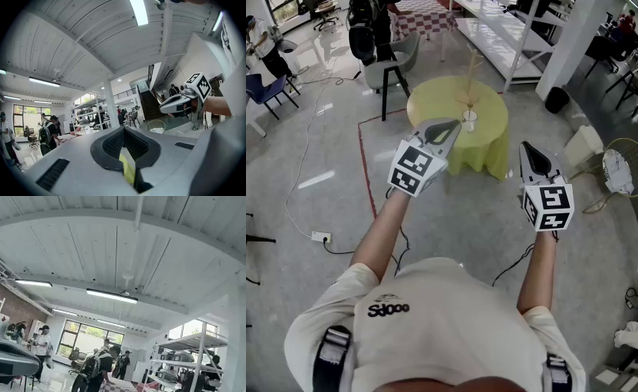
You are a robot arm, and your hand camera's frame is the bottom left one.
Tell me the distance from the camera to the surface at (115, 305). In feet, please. 13.6 feet.
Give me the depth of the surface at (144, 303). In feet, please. 10.6 feet.
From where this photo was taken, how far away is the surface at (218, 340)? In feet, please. 5.4 feet.
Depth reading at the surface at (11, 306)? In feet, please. 12.3 feet.
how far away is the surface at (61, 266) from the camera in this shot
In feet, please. 9.4 feet.
